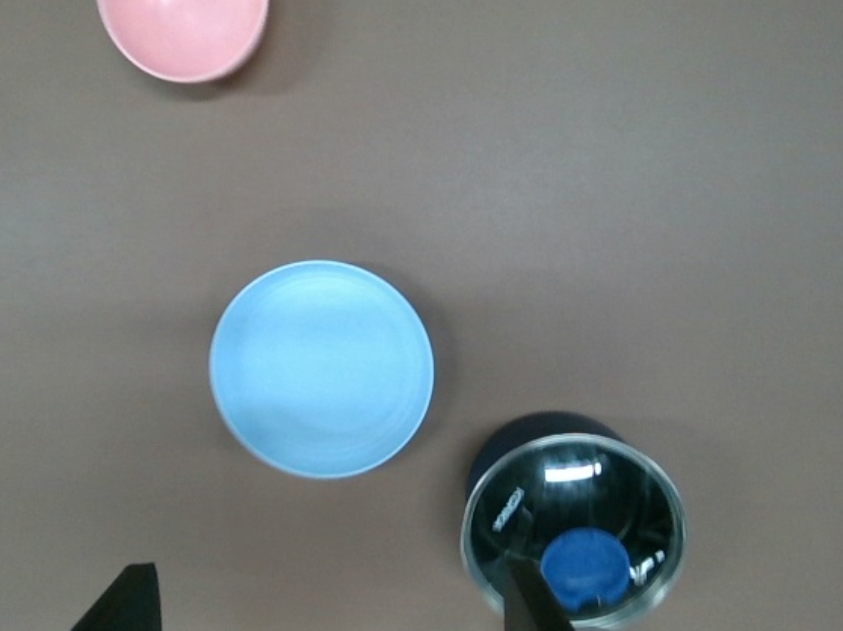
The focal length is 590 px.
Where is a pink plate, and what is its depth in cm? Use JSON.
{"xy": [183, 38], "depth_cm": 49.4}
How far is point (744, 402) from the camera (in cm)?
50.6
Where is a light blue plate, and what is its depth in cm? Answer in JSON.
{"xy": [322, 360], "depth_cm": 54.2}
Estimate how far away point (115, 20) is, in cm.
46.8
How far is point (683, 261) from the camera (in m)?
0.491
